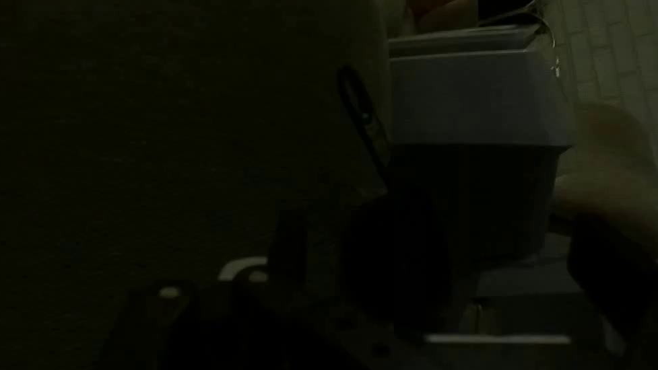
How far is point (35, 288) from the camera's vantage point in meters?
0.225

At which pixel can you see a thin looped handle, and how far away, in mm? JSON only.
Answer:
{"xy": [362, 109], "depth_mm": 243}

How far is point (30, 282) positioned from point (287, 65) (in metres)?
0.175

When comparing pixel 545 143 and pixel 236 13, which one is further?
pixel 545 143

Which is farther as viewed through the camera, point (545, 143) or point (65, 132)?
point (545, 143)

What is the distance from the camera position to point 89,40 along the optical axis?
267 mm

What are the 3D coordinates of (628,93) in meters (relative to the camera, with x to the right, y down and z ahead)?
(1.059, -0.326, 1.710)

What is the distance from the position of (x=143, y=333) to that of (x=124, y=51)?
0.693 feet

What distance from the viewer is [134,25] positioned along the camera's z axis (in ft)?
0.898

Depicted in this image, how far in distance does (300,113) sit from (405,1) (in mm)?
1144

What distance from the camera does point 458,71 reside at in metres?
0.508

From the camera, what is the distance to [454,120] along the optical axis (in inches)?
20.42

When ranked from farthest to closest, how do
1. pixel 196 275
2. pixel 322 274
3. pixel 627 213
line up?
pixel 627 213, pixel 322 274, pixel 196 275

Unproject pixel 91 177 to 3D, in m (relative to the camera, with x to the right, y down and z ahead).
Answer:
(-0.114, -0.004, 0.241)

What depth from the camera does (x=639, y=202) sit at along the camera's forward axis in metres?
1.046

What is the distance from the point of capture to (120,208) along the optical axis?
0.238m

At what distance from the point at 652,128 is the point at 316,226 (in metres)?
1.781

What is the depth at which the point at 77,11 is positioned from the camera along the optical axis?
0.898ft
